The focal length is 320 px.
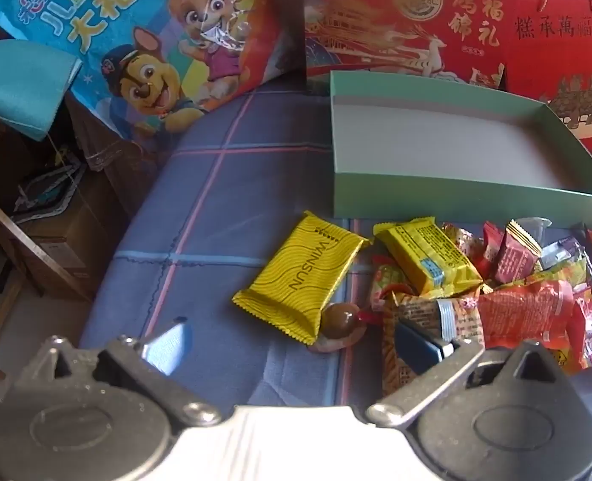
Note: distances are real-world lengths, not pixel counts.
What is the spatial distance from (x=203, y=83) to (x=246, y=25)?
11.4 cm

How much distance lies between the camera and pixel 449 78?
403 millimetres

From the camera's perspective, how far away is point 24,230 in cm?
57.6

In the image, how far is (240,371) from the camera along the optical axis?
0.708ft

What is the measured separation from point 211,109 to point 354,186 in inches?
12.18

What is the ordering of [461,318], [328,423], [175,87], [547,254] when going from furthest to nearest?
[175,87], [547,254], [461,318], [328,423]

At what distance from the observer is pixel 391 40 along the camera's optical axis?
37.4cm

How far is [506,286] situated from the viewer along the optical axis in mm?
212

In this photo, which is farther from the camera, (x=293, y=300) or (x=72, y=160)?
(x=72, y=160)

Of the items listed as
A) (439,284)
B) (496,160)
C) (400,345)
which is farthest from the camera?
(496,160)

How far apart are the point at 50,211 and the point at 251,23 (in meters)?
0.64

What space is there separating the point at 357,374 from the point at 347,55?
0.42 meters

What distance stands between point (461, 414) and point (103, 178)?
0.85m

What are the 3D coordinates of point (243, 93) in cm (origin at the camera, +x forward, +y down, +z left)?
(48.7, -24.8, 8.7)

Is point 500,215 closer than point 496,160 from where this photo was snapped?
Yes

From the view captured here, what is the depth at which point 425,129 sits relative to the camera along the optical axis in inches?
15.54

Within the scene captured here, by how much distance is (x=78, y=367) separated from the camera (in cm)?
7.1

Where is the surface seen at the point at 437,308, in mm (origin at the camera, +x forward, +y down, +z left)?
(185, 43, -91)

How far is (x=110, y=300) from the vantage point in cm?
25.6

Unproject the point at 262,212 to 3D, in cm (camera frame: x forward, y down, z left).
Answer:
(31.2, -2.8, 3.3)

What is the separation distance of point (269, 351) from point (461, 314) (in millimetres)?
139

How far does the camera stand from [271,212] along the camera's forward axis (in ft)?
1.02

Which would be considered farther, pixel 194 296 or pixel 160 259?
pixel 160 259
